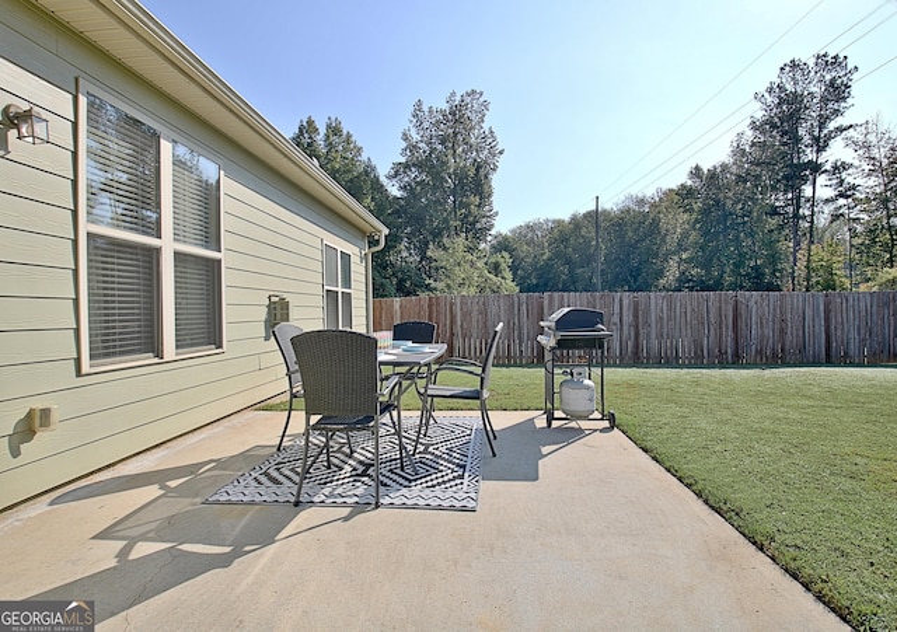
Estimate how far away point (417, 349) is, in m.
4.16
